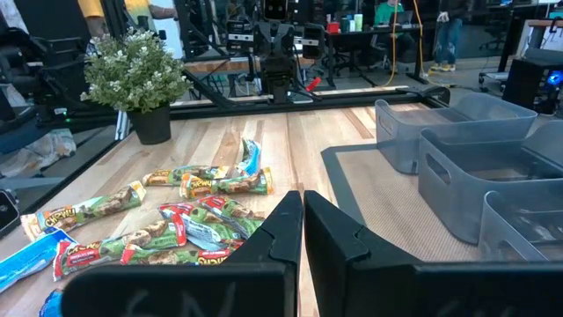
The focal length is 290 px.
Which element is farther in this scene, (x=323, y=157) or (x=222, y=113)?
(x=222, y=113)

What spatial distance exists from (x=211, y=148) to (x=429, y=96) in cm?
54.9

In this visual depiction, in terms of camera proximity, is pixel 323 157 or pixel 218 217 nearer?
pixel 218 217

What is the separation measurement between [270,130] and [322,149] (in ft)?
0.488

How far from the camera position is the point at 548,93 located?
2542mm

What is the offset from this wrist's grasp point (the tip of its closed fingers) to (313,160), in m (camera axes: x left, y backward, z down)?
(-0.048, -0.380, -0.010)

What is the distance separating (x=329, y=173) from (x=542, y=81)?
10.276ft

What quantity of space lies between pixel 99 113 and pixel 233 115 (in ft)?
1.205

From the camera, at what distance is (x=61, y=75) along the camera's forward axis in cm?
70.6

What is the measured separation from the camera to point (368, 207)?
0.364 meters

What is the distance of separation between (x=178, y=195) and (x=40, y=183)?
7.551ft

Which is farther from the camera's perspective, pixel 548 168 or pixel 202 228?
pixel 548 168

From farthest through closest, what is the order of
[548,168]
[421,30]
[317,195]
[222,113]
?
[421,30] > [222,113] > [548,168] > [317,195]

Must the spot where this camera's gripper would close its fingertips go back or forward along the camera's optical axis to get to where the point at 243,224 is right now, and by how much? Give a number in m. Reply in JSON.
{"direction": "forward", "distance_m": 0.207}

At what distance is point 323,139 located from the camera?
0.569 metres

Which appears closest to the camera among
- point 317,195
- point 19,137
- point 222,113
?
point 317,195

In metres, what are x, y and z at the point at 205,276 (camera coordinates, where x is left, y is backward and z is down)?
(0.009, -0.034, 0.014)

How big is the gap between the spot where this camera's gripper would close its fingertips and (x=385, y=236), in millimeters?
242

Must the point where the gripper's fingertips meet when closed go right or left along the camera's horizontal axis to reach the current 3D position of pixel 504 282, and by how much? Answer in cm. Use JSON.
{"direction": "right", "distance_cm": 1.7}

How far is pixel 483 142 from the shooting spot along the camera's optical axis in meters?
0.385

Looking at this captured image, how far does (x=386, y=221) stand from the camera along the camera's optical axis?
33.7 cm

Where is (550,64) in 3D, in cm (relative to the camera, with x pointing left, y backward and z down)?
(-235.8, -246.8, -79.2)

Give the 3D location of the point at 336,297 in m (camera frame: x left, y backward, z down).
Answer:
(-0.014, -0.069, 0.034)

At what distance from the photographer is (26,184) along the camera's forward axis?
6.586ft

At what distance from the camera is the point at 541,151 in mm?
386

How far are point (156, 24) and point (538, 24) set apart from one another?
13.265 feet

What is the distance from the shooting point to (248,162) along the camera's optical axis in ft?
1.482
